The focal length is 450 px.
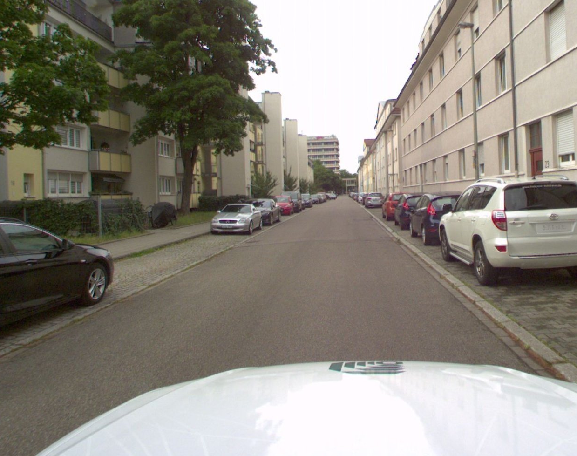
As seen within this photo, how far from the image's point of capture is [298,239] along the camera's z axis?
15.9 metres

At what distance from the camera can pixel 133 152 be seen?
108 ft

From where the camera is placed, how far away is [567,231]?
18.8ft

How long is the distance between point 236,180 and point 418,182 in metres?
16.8

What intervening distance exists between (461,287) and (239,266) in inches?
209

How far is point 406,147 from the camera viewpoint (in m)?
41.2

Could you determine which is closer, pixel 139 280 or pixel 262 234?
pixel 139 280

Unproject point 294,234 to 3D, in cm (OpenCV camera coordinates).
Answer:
(30, 25, 1772)

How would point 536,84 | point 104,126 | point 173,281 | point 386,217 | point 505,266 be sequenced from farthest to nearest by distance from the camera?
point 104,126
point 386,217
point 536,84
point 173,281
point 505,266

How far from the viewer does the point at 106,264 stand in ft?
26.5

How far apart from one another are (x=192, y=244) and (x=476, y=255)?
11.3 m

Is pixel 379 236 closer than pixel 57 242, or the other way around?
pixel 57 242

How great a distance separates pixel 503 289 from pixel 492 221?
102cm

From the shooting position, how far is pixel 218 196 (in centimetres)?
4257

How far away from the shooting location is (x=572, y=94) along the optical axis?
10.4 meters

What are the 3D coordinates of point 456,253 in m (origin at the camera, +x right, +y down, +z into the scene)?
(3.32, 0.50, 8.61)

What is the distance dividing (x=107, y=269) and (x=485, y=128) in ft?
50.6

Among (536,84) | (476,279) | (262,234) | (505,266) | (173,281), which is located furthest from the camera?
(262,234)

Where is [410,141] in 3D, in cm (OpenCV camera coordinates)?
(1108, -775, 3950)

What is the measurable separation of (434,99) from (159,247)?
20.2 metres

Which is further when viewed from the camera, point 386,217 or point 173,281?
point 386,217

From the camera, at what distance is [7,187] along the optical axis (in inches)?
914

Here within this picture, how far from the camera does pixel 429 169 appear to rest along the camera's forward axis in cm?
3062
